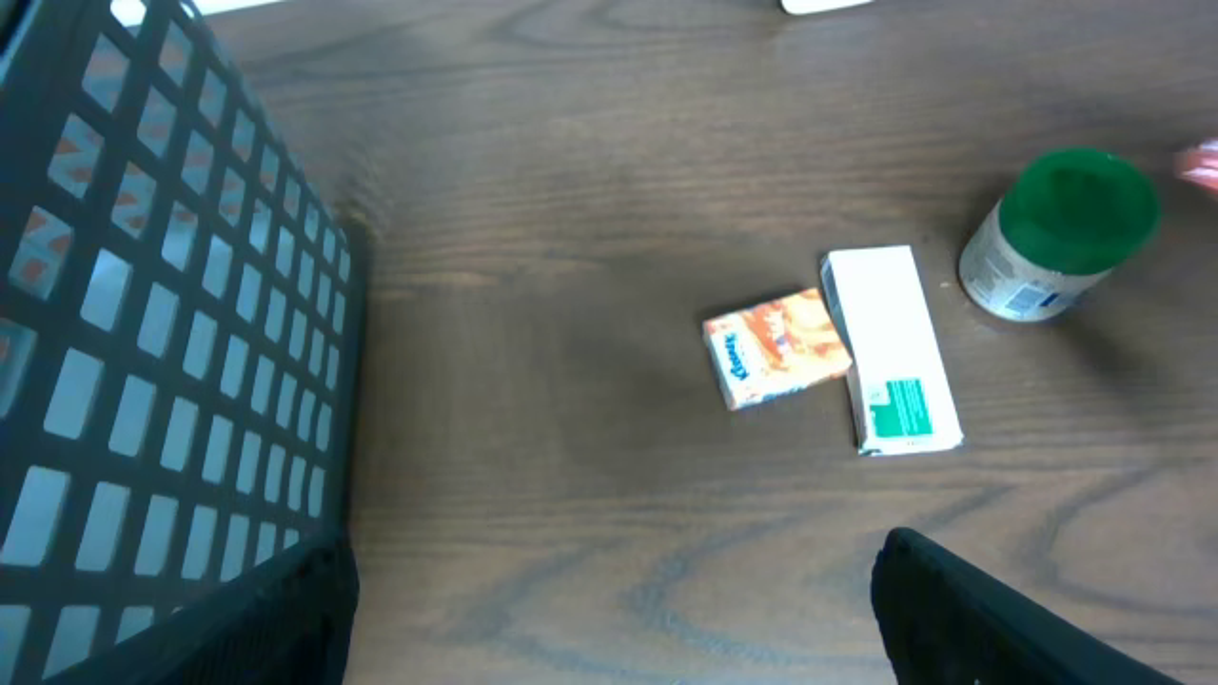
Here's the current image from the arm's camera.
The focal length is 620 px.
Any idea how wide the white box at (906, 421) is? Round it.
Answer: 2 inches.
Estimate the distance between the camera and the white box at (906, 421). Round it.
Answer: 13 inches.
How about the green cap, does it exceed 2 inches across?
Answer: Yes.
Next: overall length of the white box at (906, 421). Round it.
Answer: 5 inches.
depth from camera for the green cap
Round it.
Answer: 12 inches.
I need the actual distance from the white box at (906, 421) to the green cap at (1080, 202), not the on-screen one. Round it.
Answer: 6 inches.
